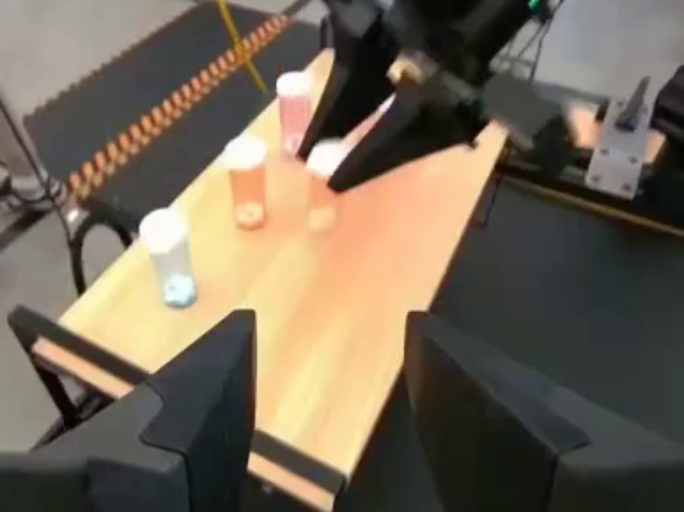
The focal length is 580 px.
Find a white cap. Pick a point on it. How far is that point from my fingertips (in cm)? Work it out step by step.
Where the fingertips would meet: pixel (334, 344), depth ~ 11.0 cm
White cap: pixel (163, 231), depth ~ 31.8 cm
Forward = object depth - fingertip depth = 31.8 - 11.0 = 20.8 cm
Right of the fingertips ~ -7.5 cm
Down from the fingertips ~ -2.6 cm
Total distance = sqrt(forward**2 + right**2 + down**2) = sqrt(20.8**2 + (-7.5)**2 + (-2.6)**2) = 22.3 cm
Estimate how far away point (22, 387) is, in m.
1.456
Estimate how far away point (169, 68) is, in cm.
247.3
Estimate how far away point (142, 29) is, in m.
2.780
